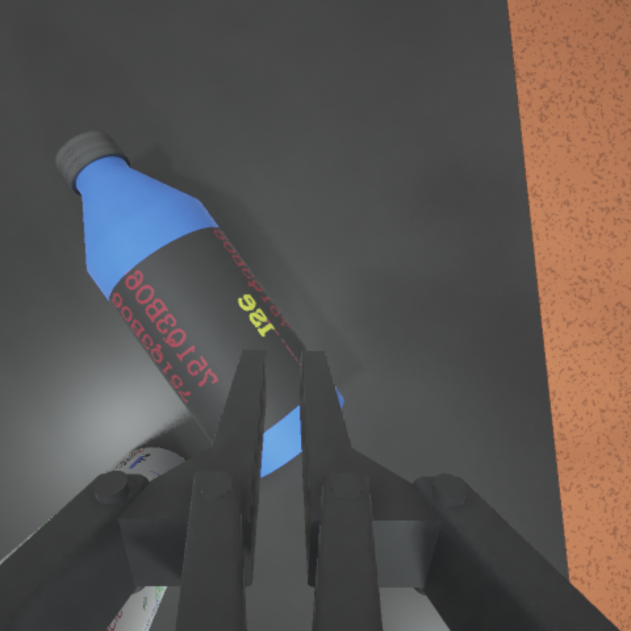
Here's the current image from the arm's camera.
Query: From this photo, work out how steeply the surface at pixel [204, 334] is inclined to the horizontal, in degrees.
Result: 0 degrees
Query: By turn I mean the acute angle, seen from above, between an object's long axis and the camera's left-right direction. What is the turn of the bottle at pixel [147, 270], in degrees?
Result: 54 degrees
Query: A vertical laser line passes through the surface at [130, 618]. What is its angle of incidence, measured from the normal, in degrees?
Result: 90 degrees
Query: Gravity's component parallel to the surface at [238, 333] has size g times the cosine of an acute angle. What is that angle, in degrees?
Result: 69 degrees
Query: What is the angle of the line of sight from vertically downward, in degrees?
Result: 6 degrees
